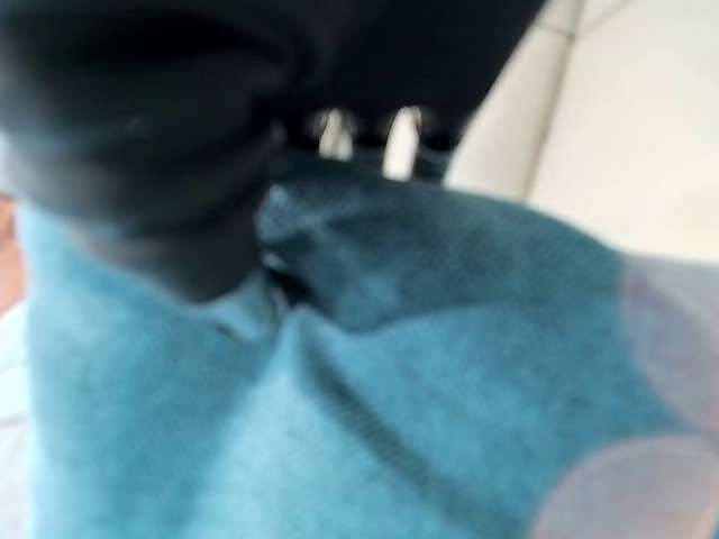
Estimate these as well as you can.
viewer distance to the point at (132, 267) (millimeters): 65
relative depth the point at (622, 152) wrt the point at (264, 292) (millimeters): 326
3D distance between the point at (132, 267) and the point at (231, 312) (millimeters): 23
